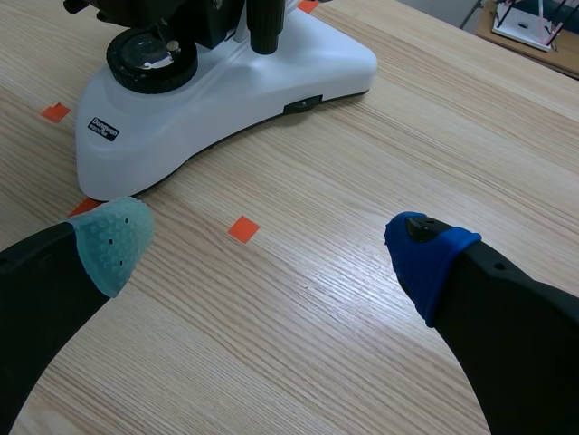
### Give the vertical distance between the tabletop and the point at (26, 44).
Roughly 0.0 centimetres

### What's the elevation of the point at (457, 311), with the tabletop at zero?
Roughly 18.8 centimetres

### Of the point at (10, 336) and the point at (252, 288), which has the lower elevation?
The point at (252, 288)

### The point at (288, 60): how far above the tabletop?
Roughly 5.3 centimetres

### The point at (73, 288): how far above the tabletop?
Roughly 17.7 centimetres

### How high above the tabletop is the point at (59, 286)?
Roughly 18.2 centimetres

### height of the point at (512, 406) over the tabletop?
Roughly 19.7 centimetres

